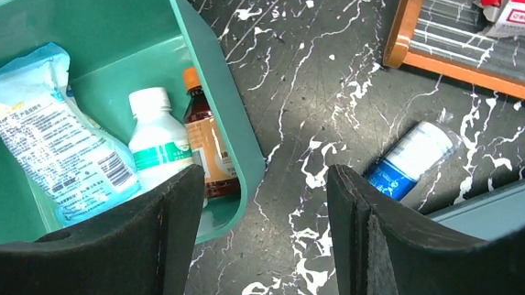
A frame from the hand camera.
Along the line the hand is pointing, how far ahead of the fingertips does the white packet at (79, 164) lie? 7.9 cm
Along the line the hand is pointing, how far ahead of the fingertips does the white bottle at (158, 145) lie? 7.9 cm
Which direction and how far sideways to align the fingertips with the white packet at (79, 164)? Left 15.2 cm
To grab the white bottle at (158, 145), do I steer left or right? Left
